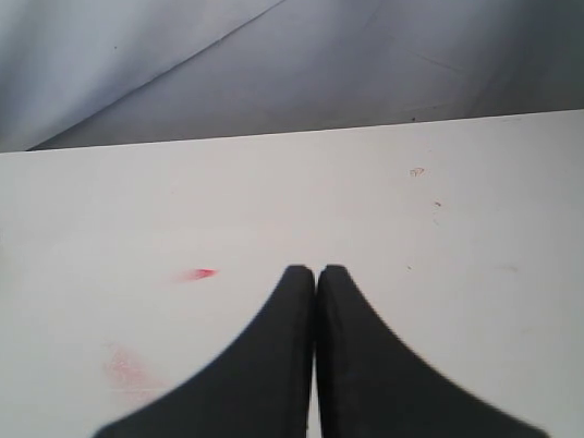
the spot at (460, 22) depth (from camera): 92.5cm.
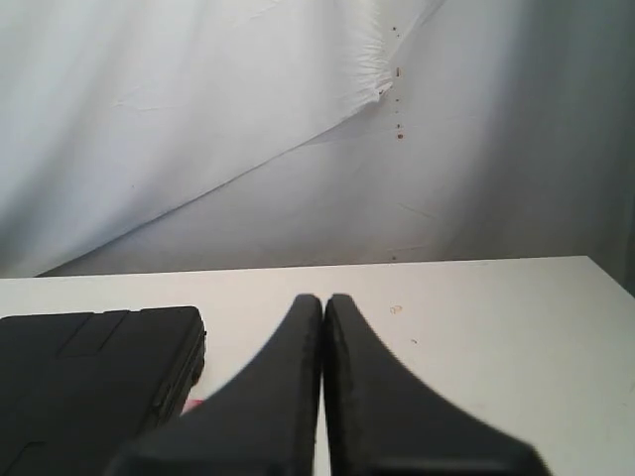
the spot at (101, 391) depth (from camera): 40.2cm.
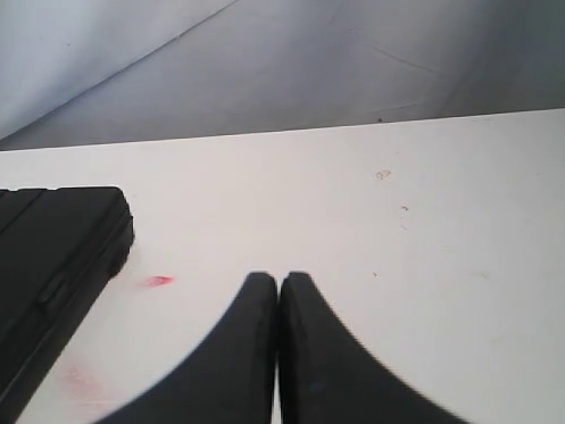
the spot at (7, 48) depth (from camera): 100.5cm.
